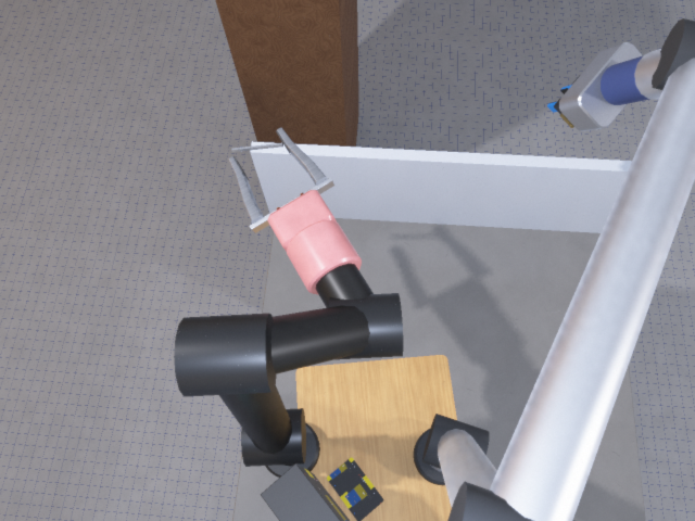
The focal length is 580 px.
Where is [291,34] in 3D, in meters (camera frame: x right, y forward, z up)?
(-0.124, 1.291, 0.502)

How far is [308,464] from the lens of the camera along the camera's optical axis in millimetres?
936

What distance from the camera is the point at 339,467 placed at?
37.98 inches

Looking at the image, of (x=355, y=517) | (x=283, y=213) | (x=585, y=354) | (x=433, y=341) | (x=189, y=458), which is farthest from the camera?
(x=189, y=458)

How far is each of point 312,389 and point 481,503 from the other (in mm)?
682

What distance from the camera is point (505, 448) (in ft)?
3.18

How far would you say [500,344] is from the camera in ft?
3.41

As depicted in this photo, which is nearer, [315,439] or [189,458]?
[315,439]

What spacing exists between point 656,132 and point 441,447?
0.43m

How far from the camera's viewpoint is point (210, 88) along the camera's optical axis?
2.33 meters

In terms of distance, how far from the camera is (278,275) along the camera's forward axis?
1.10m

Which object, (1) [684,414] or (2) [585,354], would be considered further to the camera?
(1) [684,414]

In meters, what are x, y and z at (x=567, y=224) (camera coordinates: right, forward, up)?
(0.413, 1.094, 0.068)

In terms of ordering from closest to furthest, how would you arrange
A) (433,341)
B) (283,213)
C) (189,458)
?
(283,213) → (433,341) → (189,458)

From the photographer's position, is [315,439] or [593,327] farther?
[315,439]

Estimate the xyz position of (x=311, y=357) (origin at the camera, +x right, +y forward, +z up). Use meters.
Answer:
(-0.036, 0.574, -0.096)

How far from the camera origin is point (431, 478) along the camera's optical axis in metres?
0.92

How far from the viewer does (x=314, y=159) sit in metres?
0.95

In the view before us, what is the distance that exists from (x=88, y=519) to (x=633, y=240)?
70.44 inches

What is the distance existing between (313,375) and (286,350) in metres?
0.49

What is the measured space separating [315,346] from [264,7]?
0.91 m

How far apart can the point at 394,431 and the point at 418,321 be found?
19.9cm

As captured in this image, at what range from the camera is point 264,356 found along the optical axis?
19.66 inches
